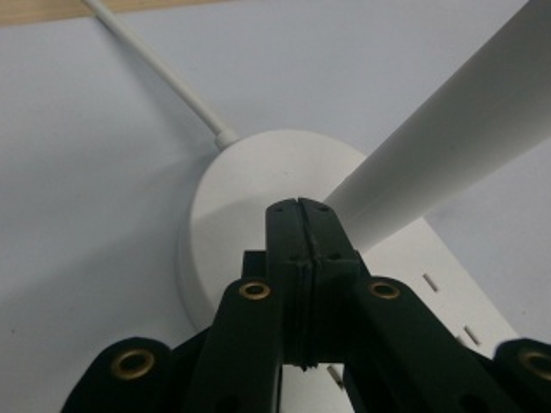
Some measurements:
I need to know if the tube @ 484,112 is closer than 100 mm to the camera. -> yes
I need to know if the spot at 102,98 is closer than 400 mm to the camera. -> yes
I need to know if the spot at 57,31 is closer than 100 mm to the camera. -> no
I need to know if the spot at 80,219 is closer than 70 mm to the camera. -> no
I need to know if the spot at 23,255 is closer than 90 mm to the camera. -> no
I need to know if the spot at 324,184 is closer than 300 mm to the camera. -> yes
